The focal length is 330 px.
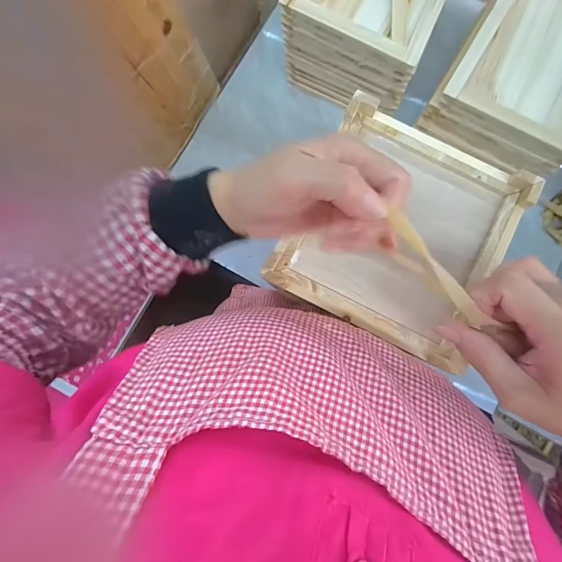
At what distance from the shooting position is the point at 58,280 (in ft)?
0.799

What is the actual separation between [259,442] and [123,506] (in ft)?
0.177

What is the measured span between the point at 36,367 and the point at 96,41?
0.406m

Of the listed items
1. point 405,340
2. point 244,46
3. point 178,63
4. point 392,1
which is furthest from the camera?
point 244,46

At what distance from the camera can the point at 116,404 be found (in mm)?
183

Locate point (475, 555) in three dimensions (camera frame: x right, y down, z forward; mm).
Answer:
(94, 128, 160)

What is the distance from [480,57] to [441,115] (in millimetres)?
102

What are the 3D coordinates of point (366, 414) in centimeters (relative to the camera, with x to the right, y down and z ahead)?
(5.0, 7.3, 19.0)

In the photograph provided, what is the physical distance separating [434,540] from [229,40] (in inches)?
32.07

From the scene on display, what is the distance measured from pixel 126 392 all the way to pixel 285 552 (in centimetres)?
10.6

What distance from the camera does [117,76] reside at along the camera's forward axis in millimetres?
490

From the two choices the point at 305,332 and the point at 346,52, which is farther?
the point at 346,52

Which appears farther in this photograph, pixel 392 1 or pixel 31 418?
pixel 392 1

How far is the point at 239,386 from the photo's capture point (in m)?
0.183

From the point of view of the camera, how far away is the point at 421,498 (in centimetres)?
17.0

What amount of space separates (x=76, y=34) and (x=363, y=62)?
40.4 cm

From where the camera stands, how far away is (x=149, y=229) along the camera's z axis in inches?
9.15

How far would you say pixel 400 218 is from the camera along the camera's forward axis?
0.183 metres

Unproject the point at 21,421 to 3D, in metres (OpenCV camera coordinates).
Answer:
(-0.120, 0.064, 0.186)

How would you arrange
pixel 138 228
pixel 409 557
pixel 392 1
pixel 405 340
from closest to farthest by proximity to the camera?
pixel 409 557 < pixel 138 228 < pixel 405 340 < pixel 392 1

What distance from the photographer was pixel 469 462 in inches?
7.65

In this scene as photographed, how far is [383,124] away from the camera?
12.31 inches
